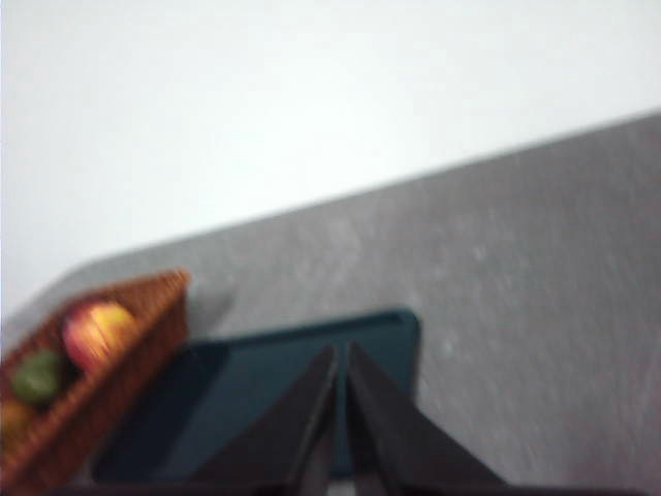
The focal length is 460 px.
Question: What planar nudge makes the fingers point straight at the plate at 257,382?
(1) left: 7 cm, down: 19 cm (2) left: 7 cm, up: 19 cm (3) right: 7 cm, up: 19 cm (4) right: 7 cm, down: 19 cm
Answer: 1

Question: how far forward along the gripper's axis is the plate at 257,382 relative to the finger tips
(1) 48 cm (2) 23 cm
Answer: 2

